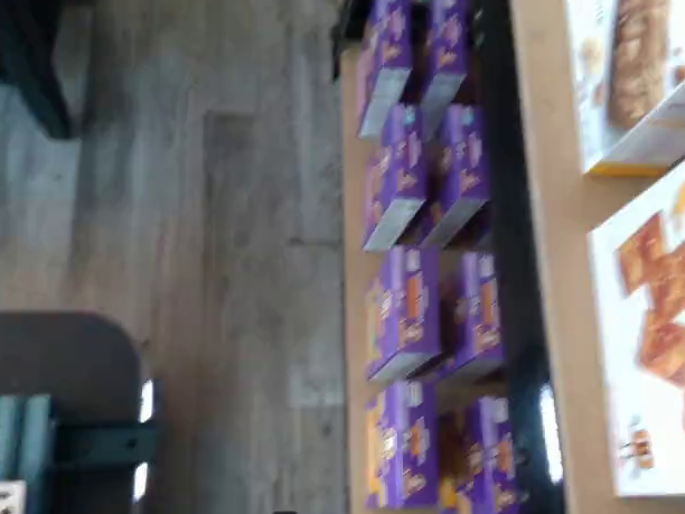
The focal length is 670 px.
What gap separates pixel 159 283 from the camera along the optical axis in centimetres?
105.1

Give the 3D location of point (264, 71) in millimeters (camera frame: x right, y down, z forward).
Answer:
(-138, -330, 1210)

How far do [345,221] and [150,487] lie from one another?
48.2 cm

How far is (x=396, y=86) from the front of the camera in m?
0.969

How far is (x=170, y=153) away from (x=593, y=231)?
88.2 centimetres

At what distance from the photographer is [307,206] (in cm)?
113.3

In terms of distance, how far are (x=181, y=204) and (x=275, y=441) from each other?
0.406 meters

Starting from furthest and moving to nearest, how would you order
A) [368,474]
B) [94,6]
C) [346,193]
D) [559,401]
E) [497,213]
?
[94,6] → [346,193] → [368,474] → [497,213] → [559,401]

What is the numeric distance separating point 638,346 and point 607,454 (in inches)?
2.34

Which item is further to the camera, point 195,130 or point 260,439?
point 195,130

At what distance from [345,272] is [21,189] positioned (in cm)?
52.1

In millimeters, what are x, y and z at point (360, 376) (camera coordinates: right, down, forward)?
(27, 175, 981)

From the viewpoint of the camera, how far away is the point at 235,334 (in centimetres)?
104.3

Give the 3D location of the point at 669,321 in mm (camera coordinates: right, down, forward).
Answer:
(143, 28, 295)

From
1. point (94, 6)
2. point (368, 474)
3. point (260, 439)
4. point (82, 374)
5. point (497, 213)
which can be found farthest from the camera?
point (94, 6)

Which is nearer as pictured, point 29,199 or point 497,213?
point 497,213

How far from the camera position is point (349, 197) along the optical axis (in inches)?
42.57

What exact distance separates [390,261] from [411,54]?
0.359 m

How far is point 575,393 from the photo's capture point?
34.5cm

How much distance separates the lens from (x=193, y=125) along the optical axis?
115.2cm

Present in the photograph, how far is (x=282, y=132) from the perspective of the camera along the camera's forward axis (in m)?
1.173

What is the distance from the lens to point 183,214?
1.095 meters

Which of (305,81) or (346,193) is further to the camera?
(305,81)
